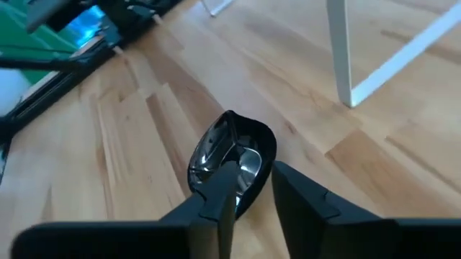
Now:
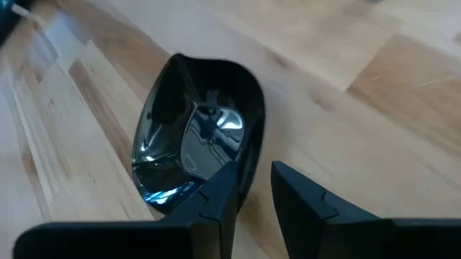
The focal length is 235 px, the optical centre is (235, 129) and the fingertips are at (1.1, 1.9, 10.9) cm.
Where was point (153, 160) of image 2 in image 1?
[207, 171]
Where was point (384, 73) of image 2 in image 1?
[348, 148]
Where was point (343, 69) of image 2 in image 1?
[325, 141]
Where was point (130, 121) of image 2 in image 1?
[185, 144]
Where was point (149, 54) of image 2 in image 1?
[208, 104]
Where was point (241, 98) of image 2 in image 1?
[263, 146]
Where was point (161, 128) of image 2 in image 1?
[215, 150]
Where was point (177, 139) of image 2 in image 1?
[219, 161]
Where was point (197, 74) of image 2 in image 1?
[239, 125]
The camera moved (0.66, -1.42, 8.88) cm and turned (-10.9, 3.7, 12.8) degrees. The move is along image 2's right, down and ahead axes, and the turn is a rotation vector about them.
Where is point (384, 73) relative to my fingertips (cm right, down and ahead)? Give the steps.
In image 1: (348, 148)
Lens distortion: small
Without the rotation = (348, 148) rotated by (10.9, -3.7, -12.8) degrees = (328, 80)
Shift in x = 328 - 384 = -56 px
Pixels from centre = 328 - 235 = 93 px
Depth = (focal length × move right - pixels from centre × move ahead) / shift = (235 × 0.66 - 93 × 8.88) / (-56) = (155.1 - 825.84) / (-56) = -670.74 / (-56) = 12.0 cm
Right of the camera = (x - centre x) × depth / focal length = (384 - 235) × 12.0 / 235 = 7.6 cm
Down from the camera = (y - centre y) × depth / focal length = (73 - 129) × 12.0 / 235 = -2.9 cm
From the fingertips = (right, down, depth) - fingertips = (7.6, -2.9, 12.0) - (1.1, 1.9, 10.9) = (6.5, -4.8, 1.1) cm
Would closing now pinch that exact spot? no
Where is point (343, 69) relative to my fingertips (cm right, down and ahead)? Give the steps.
In image 1: (325, 141)
Lens distortion: small
Without the rotation = (325, 141) rotated by (10.9, -3.7, -12.8) degrees = (305, 78)
Shift in x = 305 - 343 = -38 px
Pixels from centre = 305 - 235 = 70 px
Depth = (focal length × move right - pixels from centre × move ahead) / shift = (235 × 0.66 - 70 × 8.88) / (-38) = (155.1 - 621.6) / (-38) = -466.5 / (-38) = 12.3 cm
Right of the camera = (x - centre x) × depth / focal length = (343 - 235) × 12.3 / 235 = 5.7 cm
Down from the camera = (y - centre y) × depth / focal length = (69 - 129) × 12.3 / 235 = -3.1 cm
From the fingertips = (right, down, depth) - fingertips = (5.7, -3.1, 12.3) - (1.1, 1.9, 10.9) = (4.6, -5.0, 1.4) cm
Would closing now pinch that exact spot? no
